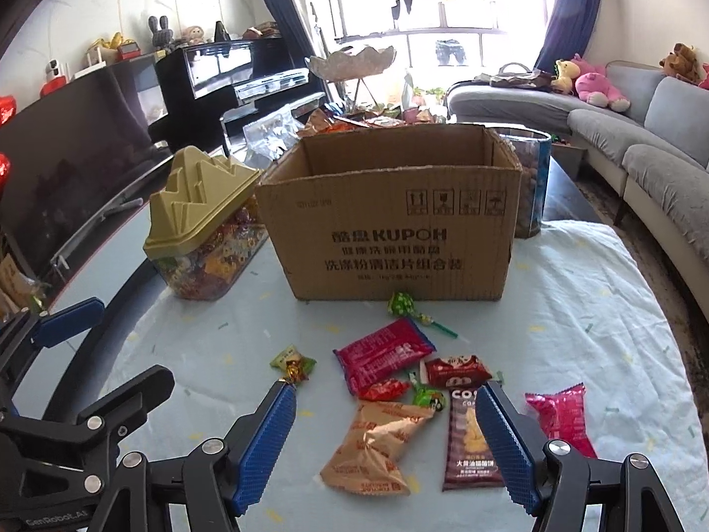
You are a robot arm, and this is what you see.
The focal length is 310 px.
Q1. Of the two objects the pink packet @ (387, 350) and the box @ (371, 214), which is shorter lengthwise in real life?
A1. pink packet

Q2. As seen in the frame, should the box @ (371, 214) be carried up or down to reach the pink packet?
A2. down

